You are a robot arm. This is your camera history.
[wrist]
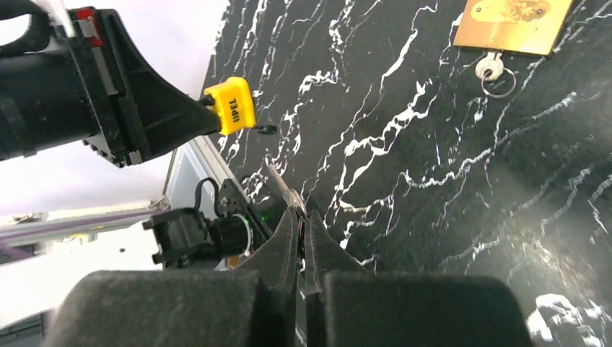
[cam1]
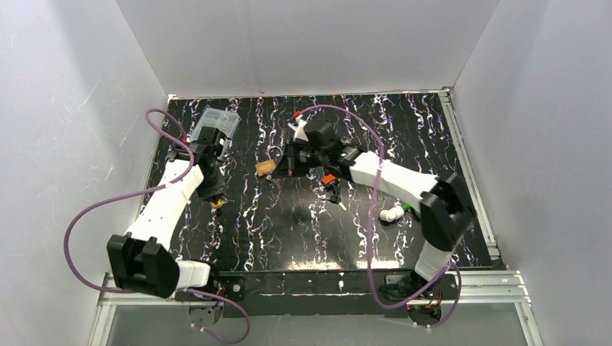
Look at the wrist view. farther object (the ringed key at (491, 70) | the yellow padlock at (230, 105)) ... the yellow padlock
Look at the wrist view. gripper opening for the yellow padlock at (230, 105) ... 37 millimeters
